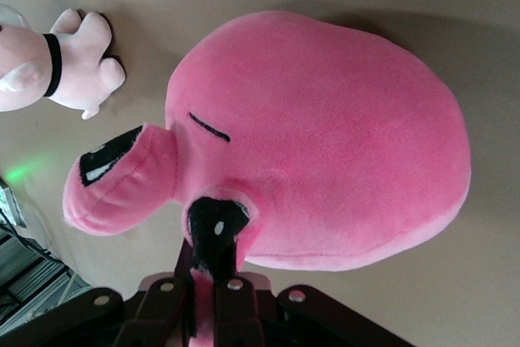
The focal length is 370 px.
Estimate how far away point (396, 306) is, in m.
0.388
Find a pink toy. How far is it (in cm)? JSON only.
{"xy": [305, 121], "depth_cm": 17.8}
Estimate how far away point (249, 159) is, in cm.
17.4
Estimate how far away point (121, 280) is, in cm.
83.4
